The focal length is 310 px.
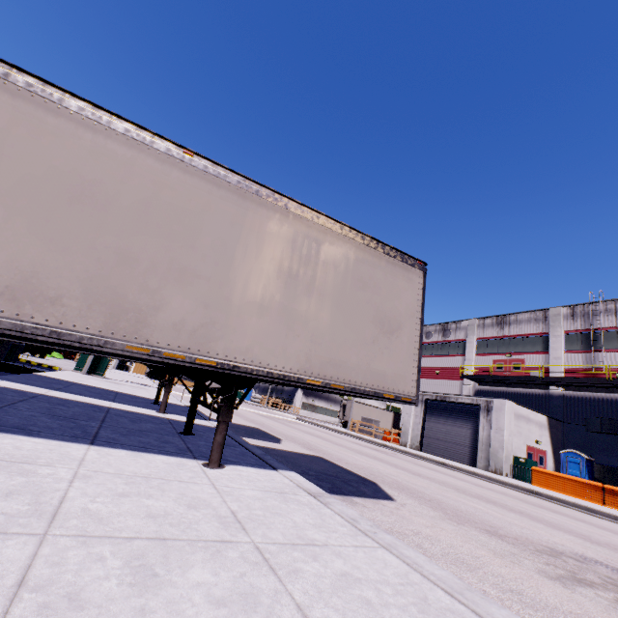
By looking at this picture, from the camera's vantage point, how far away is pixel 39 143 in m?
3.44

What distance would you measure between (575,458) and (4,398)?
30794 mm

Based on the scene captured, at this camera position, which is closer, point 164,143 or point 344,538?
point 344,538

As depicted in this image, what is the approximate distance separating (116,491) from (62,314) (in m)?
1.96

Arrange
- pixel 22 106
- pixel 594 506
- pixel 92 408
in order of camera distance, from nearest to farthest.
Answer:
pixel 22 106
pixel 92 408
pixel 594 506

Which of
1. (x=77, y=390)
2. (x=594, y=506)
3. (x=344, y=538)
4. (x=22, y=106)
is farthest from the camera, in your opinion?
(x=594, y=506)

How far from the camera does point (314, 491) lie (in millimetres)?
3945

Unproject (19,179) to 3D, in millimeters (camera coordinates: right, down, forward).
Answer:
(-3089, -1387, 3301)

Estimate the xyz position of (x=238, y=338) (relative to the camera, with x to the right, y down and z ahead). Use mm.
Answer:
(-965, 400, 4199)

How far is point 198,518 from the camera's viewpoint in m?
2.39

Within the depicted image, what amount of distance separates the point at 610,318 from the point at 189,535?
110ft

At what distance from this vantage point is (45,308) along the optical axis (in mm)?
3238

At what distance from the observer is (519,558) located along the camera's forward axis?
172 inches

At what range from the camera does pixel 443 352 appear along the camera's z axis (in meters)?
36.9

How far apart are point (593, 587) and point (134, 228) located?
7.33 m

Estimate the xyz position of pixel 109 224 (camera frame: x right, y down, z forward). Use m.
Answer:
(-2.36, -1.00, 3.65)

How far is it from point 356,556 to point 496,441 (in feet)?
76.3

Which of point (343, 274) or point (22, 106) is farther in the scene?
point (343, 274)

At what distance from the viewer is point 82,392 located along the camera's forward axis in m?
8.30

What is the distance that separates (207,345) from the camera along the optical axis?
3.98 m

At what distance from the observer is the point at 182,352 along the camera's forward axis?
381cm

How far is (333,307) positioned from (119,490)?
3.54 m
